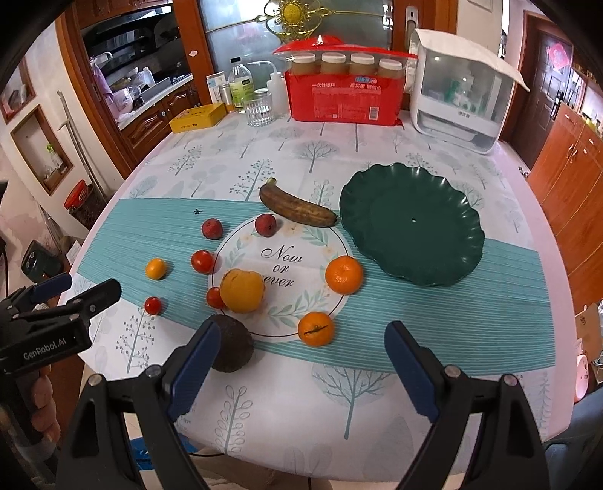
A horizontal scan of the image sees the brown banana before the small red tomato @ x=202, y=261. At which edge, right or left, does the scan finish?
left

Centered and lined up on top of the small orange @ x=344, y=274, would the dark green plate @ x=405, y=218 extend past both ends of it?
yes

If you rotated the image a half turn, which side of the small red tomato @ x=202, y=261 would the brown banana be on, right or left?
left

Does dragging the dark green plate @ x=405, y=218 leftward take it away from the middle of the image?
no

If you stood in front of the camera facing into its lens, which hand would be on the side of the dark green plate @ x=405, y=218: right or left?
left

